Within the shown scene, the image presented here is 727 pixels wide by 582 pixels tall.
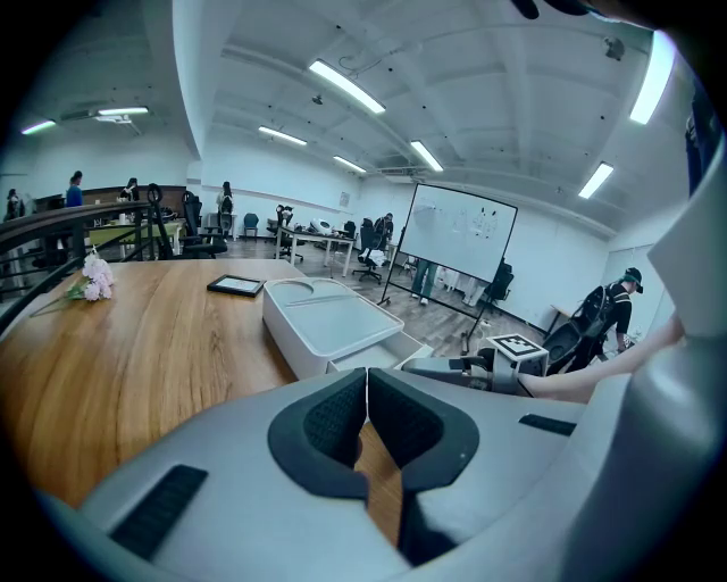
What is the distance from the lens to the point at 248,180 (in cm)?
408.7

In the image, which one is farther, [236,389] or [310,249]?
[310,249]

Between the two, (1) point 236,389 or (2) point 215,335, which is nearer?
(1) point 236,389

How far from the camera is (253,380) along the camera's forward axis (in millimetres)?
224

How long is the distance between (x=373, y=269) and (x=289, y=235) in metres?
2.12

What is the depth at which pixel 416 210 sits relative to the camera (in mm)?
2081

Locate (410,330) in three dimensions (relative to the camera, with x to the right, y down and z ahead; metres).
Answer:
(0.622, 0.546, 2.143)

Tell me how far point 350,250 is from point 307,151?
170.45 inches

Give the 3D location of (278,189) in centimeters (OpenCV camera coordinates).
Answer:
(-276.3, -326.7, 483.2)

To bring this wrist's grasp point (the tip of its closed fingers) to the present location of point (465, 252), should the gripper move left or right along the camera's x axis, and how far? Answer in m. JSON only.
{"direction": "right", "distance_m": 1.227}

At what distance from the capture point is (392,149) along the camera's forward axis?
437.6 cm

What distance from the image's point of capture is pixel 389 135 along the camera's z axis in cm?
356.8

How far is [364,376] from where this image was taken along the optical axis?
0.325 feet

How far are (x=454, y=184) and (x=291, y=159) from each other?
5.22 metres

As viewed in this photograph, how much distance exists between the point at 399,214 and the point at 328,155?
130.32 inches

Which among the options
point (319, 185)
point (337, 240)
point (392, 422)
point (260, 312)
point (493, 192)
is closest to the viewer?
point (392, 422)

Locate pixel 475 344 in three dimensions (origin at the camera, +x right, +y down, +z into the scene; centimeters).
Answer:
(159.6, 80.5, 210.4)

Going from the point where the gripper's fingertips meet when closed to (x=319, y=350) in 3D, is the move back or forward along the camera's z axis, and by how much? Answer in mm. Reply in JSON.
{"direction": "forward", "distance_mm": 105}

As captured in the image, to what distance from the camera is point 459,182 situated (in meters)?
4.11

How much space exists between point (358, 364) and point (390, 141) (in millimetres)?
5341

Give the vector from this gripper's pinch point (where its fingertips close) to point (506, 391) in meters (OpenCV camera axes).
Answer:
(0.153, 0.063, 0.031)

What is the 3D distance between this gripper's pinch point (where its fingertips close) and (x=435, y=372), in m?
0.12

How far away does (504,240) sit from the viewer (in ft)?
5.27

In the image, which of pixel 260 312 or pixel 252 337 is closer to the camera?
pixel 252 337

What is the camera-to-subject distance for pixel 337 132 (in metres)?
3.87

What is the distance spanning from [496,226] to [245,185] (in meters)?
6.16

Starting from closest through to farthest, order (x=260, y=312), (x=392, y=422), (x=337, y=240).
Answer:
(x=392, y=422)
(x=260, y=312)
(x=337, y=240)
